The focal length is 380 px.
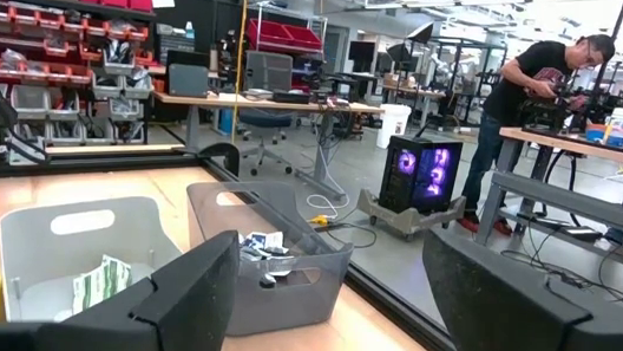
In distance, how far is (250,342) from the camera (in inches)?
13.36

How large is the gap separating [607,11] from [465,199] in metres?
3.110

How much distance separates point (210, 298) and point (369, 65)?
4.451 metres

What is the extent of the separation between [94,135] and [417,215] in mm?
2014

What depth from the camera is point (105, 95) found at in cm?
212.7

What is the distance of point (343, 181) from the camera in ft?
10.806

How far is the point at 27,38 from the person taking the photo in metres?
2.010

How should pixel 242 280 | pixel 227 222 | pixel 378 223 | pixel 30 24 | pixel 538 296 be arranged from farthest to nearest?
pixel 378 223 > pixel 30 24 > pixel 227 222 > pixel 242 280 > pixel 538 296

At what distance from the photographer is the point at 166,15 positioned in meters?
3.352

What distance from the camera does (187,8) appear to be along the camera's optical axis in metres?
3.435

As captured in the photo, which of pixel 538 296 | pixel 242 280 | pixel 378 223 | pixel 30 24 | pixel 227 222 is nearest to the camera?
pixel 538 296

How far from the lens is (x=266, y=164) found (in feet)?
11.528

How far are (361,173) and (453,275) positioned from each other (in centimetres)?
352.4

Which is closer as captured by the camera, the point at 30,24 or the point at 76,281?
the point at 76,281

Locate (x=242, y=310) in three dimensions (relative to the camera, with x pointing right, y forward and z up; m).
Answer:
(-0.062, 0.333, -0.119)

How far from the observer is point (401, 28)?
4.980 meters

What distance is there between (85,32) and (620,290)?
3.220 meters

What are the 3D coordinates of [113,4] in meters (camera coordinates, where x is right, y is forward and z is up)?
(-1.066, 1.991, 0.922)

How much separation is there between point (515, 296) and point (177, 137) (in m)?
3.457

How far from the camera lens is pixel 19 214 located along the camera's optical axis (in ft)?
1.145

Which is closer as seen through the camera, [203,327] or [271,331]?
[203,327]

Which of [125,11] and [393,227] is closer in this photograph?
[125,11]

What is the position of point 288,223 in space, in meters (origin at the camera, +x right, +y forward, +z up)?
(-0.029, 0.476, -0.061)
